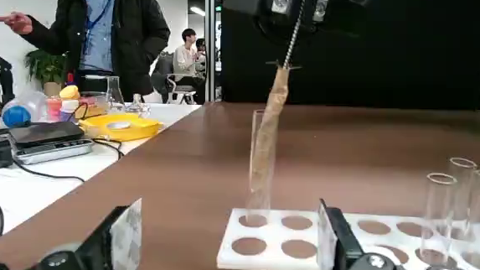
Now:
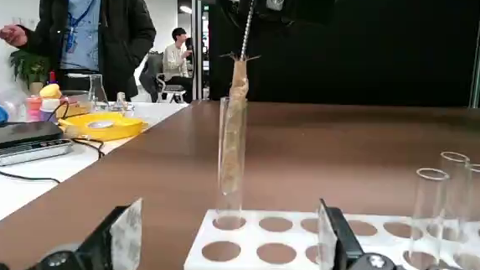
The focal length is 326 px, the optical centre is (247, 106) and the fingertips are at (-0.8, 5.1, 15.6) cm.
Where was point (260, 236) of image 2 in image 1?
[284, 233]
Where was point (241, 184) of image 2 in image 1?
[270, 184]
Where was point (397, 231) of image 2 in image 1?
[409, 230]
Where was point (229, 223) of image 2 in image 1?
[256, 220]
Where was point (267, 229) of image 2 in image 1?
[289, 227]
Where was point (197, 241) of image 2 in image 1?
[226, 237]
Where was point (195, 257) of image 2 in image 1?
[226, 250]
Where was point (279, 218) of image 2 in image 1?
[300, 217]
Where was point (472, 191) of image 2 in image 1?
[479, 195]
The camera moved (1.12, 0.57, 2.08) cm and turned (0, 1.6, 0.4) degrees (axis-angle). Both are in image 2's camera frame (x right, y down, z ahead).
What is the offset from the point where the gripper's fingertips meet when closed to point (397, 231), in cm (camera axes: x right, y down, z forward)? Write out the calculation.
Same point in image 1: (409, 230)
Lens distortion: small
Corrected for the turn = (409, 230) rotated by (0, -1.6, -0.4) degrees = (399, 227)
Shift in y = 227 - 231 = -4 px, too small to triangulate
Depth by eye ≈ 21.5 cm
Right of the camera = (x - centre x) × depth / focal length = (397 - 247) × 21.5 / 326 = 9.9 cm
Down from the camera = (y - centre y) × depth / focal length = (231 - 106) × 21.5 / 326 = 8.2 cm
From the fingertips = (right, down, depth) - fingertips = (9.9, 8.2, 21.5) - (-0.8, 5.1, 15.6) = (10.7, 3.1, 5.9) cm
Between the fingers? no
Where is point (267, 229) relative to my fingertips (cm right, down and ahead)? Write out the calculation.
Same point in image 1: (289, 227)
Lens distortion: small
Corrected for the turn = (289, 227) rotated by (0, -1.6, -0.4) degrees = (281, 226)
Shift in x = 281 - 267 = 14 px
Pixels from centre = 281 - 247 = 34 px
Depth = (focal length × move right - pixels from centre × move ahead) / shift = (326 × 1.12 - 34 × 2.08) / 14 = (365.12 - 70.72) / 14 = 294.4 / 14 = 21.0 cm
Right of the camera = (x - centre x) × depth / focal length = (267 - 247) × 21.0 / 326 = 1.3 cm
Down from the camera = (y - centre y) × depth / focal length = (229 - 106) × 21.0 / 326 = 7.9 cm
From the fingertips = (right, down, depth) - fingertips = (1.3, 7.9, 21.0) - (-0.8, 5.1, 15.6) = (2.1, 2.8, 5.4) cm
Between the fingers? no
